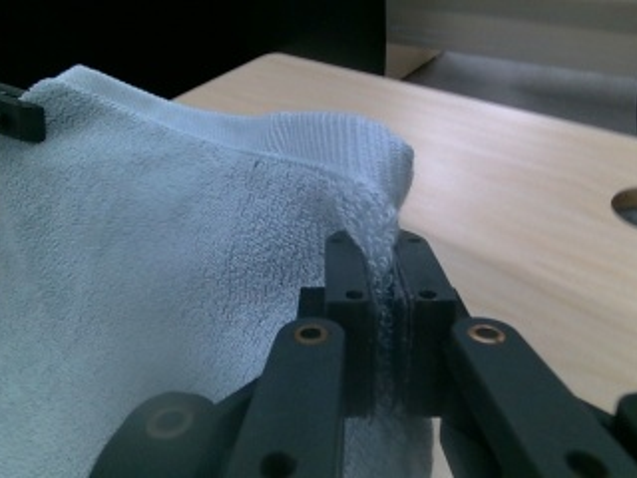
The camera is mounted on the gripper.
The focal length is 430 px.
[request] Work out which of the point at (423,94) and the point at (460,323) is closer to the camera.
[1] the point at (423,94) [2] the point at (460,323)
[reply] 2
[request] Is the point at (600,301) or the point at (405,222) the nearer one?
[1] the point at (405,222) [2] the point at (600,301)
[reply] 2
[request] Which is at less depth: the point at (506,208) or the point at (333,313)?
[1] the point at (506,208) [2] the point at (333,313)
[reply] 2
[request] Depth estimate for the point at (42,457), please.
[1] 5 in [2] 8 in
[reply] 2
[request] how far apart the point at (506,208) and the point at (333,313)
[1] 17 in [2] 11 in
[reply] 2
